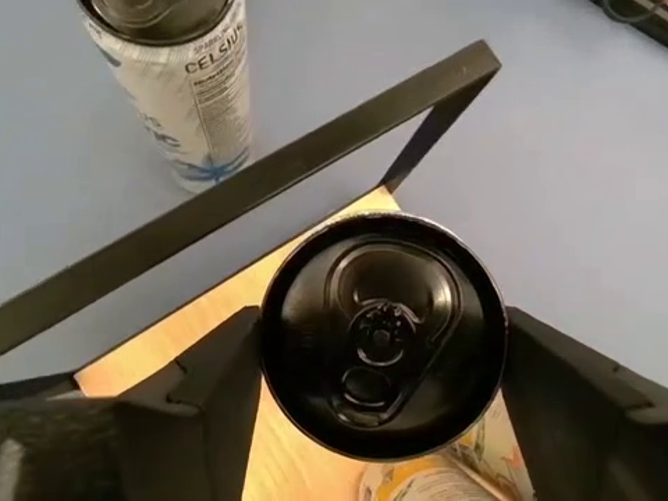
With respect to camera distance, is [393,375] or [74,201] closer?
[393,375]

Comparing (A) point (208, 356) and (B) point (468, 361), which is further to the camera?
(B) point (468, 361)

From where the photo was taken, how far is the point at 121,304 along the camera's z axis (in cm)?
27.2

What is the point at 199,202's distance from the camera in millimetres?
118

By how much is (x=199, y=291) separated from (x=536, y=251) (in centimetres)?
23.1

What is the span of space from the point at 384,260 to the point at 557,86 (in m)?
0.318

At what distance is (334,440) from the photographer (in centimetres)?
9.4

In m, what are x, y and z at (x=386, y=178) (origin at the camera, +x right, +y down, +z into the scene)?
(0.030, -0.041, 0.261)

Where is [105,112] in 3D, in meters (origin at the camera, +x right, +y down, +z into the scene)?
(-0.148, -0.089, 0.292)

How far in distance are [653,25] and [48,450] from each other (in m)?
0.470

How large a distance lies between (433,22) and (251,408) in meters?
0.330

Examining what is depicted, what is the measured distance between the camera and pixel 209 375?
6.9 cm

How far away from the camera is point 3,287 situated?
0.868ft

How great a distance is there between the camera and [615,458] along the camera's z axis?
0.065m

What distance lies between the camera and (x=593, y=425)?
0.229 feet

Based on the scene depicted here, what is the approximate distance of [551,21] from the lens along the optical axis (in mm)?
350

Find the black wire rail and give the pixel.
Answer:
[238, 188]

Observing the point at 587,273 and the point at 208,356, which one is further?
the point at 587,273
